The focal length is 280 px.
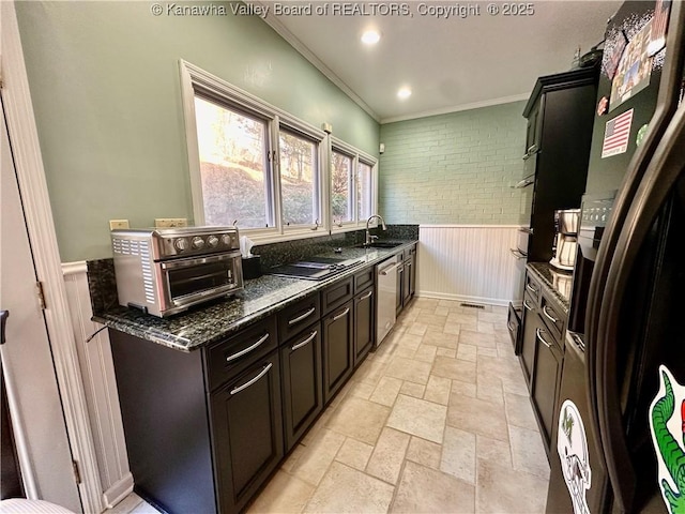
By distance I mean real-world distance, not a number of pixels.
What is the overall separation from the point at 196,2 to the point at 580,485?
264 cm

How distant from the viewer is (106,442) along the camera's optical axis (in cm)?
133

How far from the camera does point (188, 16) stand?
5.14 feet

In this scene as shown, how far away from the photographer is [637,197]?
445 mm

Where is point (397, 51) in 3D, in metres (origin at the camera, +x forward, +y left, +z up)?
(2.58, -0.51, 1.89)

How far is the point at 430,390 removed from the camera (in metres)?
2.19

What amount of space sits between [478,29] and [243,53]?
1876 mm

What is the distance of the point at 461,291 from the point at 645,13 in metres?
3.89

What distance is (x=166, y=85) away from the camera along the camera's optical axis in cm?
148

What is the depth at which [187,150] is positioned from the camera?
5.24ft

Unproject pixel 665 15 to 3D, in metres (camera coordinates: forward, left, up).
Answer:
(0.54, -0.62, 0.47)

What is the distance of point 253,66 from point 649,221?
2327 millimetres

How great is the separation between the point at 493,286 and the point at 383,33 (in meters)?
3.40

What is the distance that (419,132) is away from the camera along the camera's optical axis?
13.8ft

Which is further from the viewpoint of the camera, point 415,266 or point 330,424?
point 415,266

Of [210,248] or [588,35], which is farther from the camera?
[588,35]

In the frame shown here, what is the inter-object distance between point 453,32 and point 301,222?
2065 mm

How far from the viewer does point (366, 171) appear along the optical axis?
4363 millimetres

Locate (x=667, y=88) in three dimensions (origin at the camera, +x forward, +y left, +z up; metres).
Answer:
(0.47, -0.55, 0.29)

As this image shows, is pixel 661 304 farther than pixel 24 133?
No

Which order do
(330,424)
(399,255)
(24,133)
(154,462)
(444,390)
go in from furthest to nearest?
(399,255)
(444,390)
(330,424)
(154,462)
(24,133)

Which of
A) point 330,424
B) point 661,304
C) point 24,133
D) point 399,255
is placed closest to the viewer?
point 661,304

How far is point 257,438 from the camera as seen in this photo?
51.1 inches
